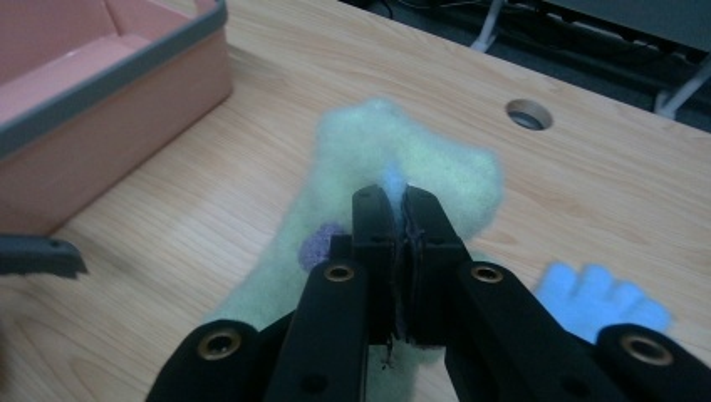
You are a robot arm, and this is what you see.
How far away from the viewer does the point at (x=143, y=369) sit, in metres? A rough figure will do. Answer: roughly 0.21 metres
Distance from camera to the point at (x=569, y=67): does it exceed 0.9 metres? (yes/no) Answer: yes
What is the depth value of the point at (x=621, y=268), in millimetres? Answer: roughly 278 millimetres
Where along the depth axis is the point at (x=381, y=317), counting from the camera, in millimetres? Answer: roughly 77 millimetres
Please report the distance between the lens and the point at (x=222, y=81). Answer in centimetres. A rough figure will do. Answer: roughly 34 centimetres
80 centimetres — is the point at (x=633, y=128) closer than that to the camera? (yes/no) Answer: yes
